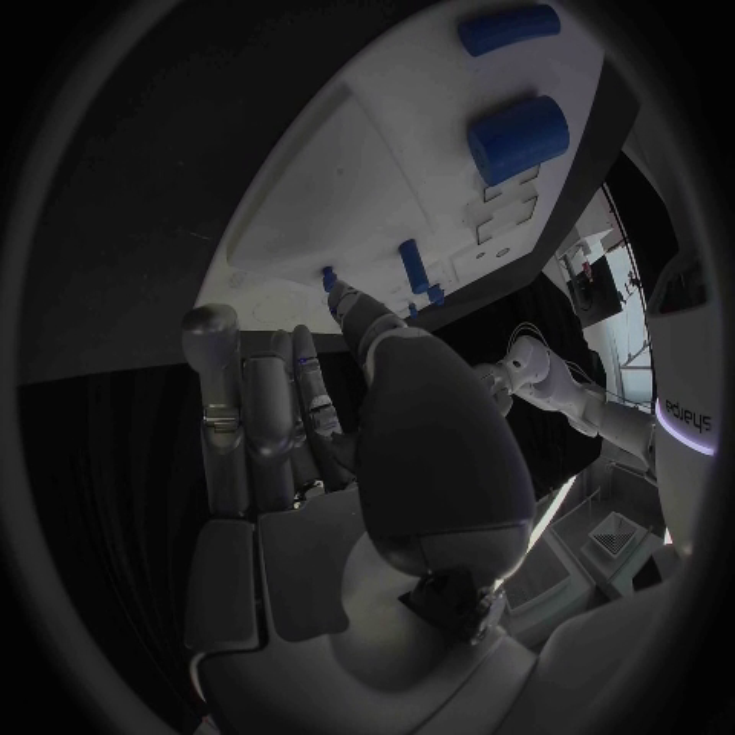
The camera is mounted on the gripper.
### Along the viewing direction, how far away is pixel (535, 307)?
Pixel (535, 307) sits about 1125mm away.

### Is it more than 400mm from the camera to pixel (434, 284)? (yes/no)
no

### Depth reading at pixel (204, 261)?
Roughly 117mm from the viewpoint.

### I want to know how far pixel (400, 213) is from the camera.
Its depth is about 130mm.

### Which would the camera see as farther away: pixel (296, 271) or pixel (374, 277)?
Pixel (374, 277) is further away.

